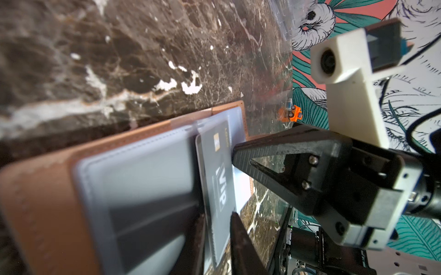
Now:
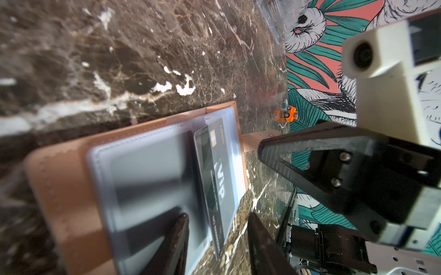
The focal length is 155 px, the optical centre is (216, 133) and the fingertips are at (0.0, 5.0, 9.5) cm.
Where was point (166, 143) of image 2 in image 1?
[170, 149]
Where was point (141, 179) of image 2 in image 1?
[143, 195]
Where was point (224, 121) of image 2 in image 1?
[230, 123]
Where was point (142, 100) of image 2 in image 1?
[143, 99]
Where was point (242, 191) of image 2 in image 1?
[247, 195]
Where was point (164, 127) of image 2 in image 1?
[167, 132]
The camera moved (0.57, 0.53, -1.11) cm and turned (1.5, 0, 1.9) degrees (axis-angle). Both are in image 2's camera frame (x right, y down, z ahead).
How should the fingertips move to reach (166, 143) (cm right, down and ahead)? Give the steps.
Same point in image 1: (170, 149)
Lens distortion: small
With the camera's turn undone = (170, 149) rotated by (-1.5, 0, -1.9) degrees = (170, 155)
Shift in y = 155 - 143 = 12 px
Pixels from centre = 155 - 133 = 22 px
Depth = (focal length × move down - pixels from centre × move ahead) / shift = (155 × 0.53 - 22 × (-1.11)) / 12 = (82.15 - (-24.42)) / 12 = 106.57 / 12 = 8.9 cm
Right of the camera = (x - centre x) × depth / focal length = (166 - 216) × 8.9 / 155 = -2.9 cm
Down from the camera = (y - centre y) × depth / focal length = (143 - 133) × 8.9 / 155 = 0.6 cm
From the fingertips = (right, down, depth) - fingertips = (-2.9, 0.6, 8.9) - (0.0, 5.0, 9.5) = (-2.9, -4.4, -0.6) cm
Between the fingers? no
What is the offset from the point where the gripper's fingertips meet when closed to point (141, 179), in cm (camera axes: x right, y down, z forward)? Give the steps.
Same point in image 1: (143, 195)
Lens distortion: small
With the camera's turn undone = (143, 195) rotated by (-1.5, 0, -1.9) degrees = (144, 202)
Shift in y = 202 - 179 = 23 px
Pixels from centre = 202 - 133 = 69 px
Depth = (focal length × move down - pixels from centre × move ahead) / shift = (155 × 0.53 - 69 × (-1.11)) / 23 = (82.15 - (-76.59)) / 23 = 158.74 / 23 = 6.9 cm
Right of the camera ≈ -3.3 cm
Down from the camera ≈ 1.9 cm
From the fingertips = (right, down, depth) - fingertips = (-3.3, 1.9, 6.9) - (0.0, 5.0, 9.5) = (-3.3, -3.1, -2.6) cm
Between the fingers? no
